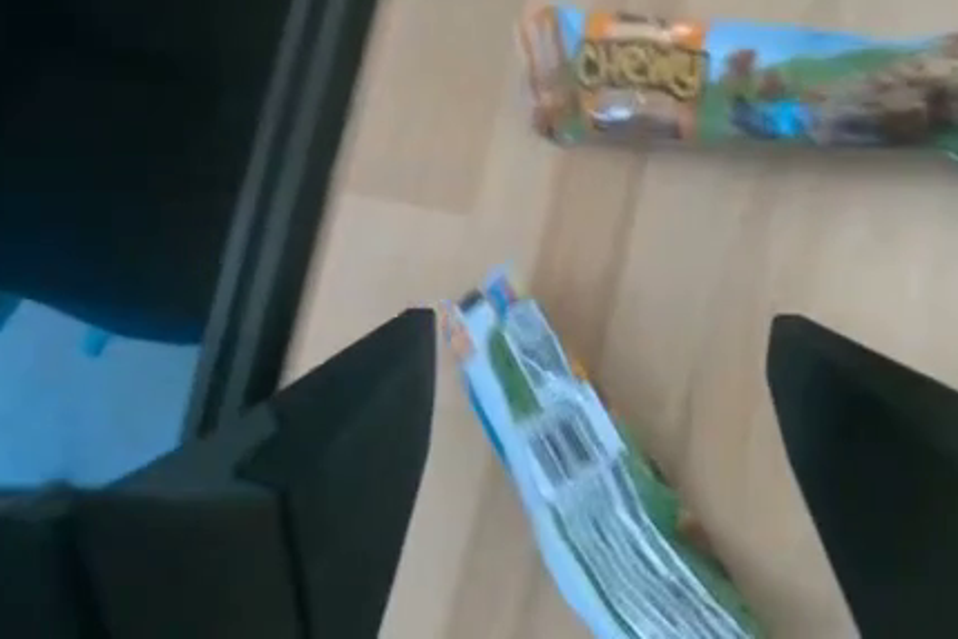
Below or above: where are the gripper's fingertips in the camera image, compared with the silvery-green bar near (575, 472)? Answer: Above
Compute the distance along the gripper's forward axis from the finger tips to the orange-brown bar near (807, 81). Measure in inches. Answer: Approx. 2.9 inches
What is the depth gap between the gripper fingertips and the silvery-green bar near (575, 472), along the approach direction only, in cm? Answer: Approx. 4.7 centimetres
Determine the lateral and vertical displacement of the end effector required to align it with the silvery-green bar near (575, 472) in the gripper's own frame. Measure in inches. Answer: Left by 0.1 inches, down by 2.3 inches
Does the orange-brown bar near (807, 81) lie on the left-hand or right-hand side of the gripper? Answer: Right
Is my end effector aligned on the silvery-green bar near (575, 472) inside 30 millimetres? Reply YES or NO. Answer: NO
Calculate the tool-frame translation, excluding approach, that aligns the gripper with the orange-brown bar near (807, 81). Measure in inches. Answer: Right by 2.0 inches, up by 1.2 inches
